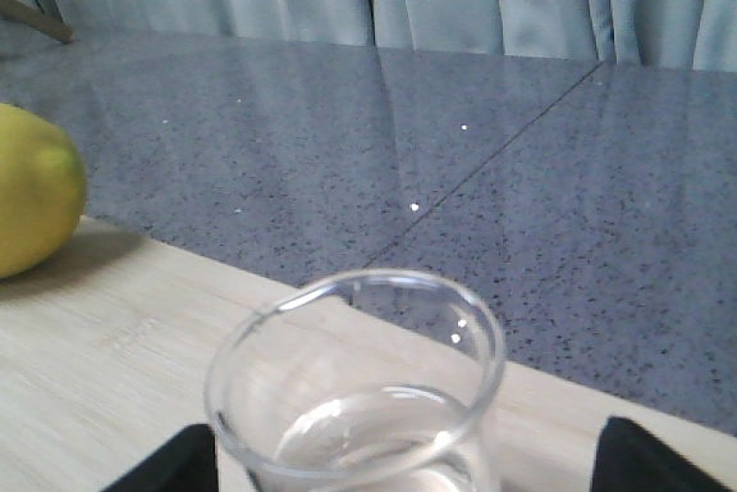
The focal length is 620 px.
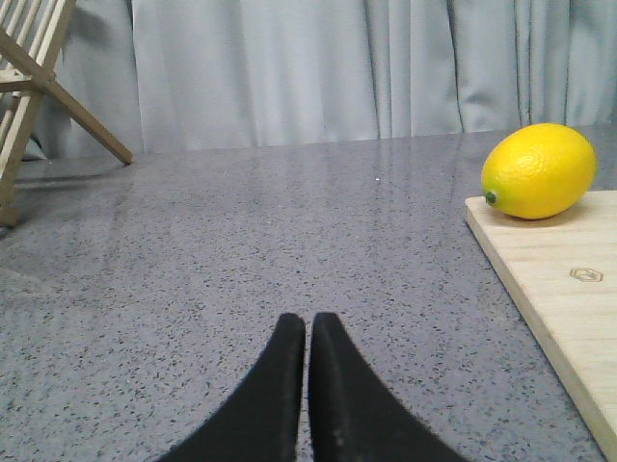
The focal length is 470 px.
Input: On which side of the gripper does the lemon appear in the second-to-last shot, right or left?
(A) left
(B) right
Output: (A) left
